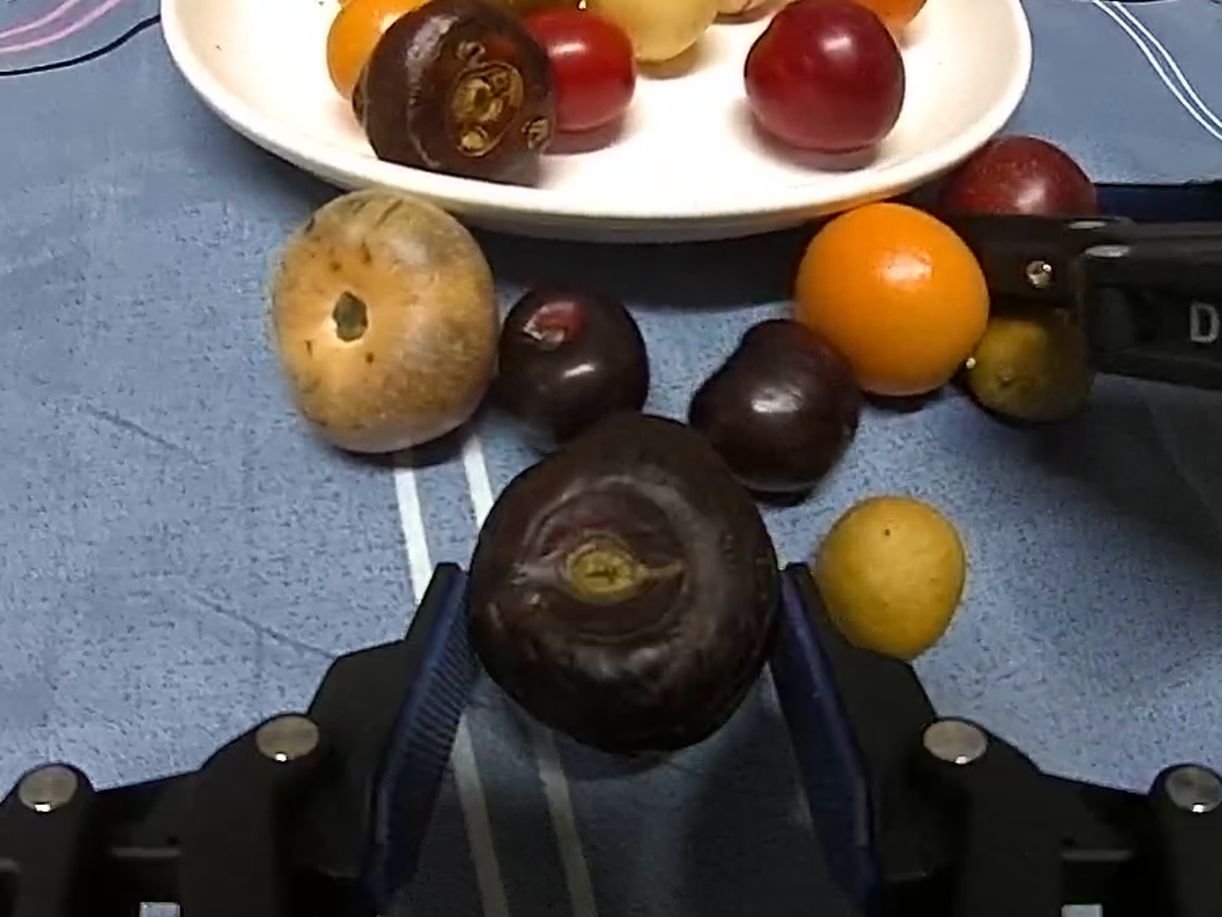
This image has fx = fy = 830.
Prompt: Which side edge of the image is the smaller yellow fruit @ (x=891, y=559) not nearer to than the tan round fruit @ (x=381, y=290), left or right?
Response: left

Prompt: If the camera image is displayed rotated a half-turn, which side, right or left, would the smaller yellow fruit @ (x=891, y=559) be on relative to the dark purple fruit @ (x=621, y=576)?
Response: left

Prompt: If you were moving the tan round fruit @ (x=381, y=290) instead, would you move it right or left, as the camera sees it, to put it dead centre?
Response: right

